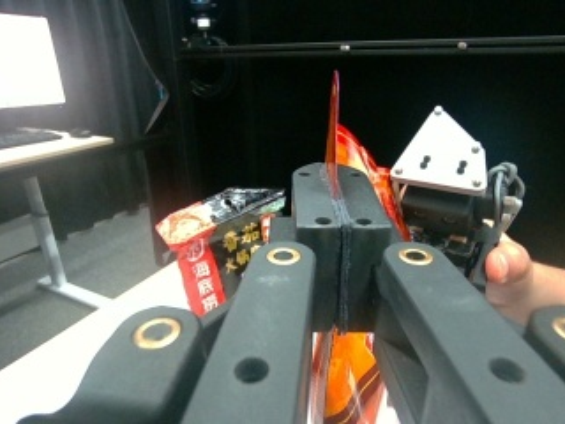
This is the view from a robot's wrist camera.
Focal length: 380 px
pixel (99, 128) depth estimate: 91.9 inches
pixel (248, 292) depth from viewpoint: 2.7 inches
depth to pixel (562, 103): 36.1 inches
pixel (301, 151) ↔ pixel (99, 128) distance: 61.5 inches
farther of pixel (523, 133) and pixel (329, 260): pixel (523, 133)
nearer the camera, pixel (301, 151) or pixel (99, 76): pixel (301, 151)
